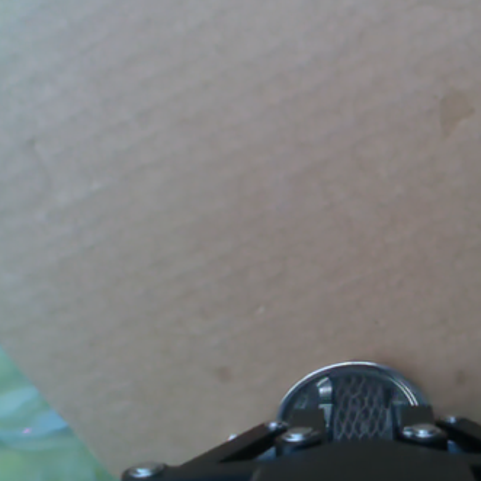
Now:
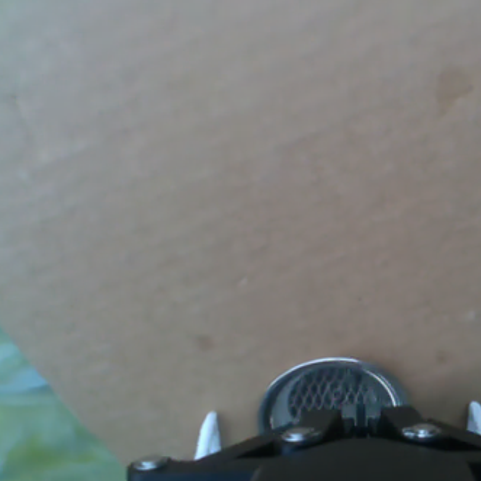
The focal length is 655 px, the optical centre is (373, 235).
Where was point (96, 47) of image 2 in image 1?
[110, 87]
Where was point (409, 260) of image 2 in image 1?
[422, 281]
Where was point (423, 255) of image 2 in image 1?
[436, 274]
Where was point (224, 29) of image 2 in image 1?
[232, 64]
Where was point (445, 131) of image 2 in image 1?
[451, 151]
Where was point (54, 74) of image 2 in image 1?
[69, 116]
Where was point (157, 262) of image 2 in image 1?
[174, 296]
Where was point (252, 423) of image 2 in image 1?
hidden
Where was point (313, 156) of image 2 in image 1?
[323, 182]
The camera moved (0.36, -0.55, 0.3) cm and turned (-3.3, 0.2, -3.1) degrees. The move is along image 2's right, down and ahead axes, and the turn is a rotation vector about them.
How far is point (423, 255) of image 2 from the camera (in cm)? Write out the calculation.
In image 1: (436, 274)
Lens distortion: small
With the camera's turn undone = (436, 274) rotated by (3.3, -0.2, 3.1) degrees = (432, 240)
Disparity in y = 240 - 255 = -15 px
Pixels from centre = 240 - 235 = 5 px
Depth = (focal length * move down - pixels from centre * move ahead) / disparity = (655 * (-0.55) - 5 * 0.3) / (-15) = (-360.25 - 1.5) / (-15) = -361.75 / (-15) = 24.1 cm
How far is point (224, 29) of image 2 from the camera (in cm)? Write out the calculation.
In image 1: (232, 64)
Lens distortion: small
With the camera's turn undone = (232, 64) rotated by (3.3, -0.2, 3.1) degrees = (238, 15)
Disparity in x = 238 - 224 = 14 px
Pixels from centre = 238 - 373 = -135 px
Depth = (focal length * move right - pixels from centre * move ahead) / disparity = (655 * 0.36 - (-135) * 0.3) / 14 = (235.8 - (-40.5)) / 14 = 276.3 / 14 = 19.7 cm
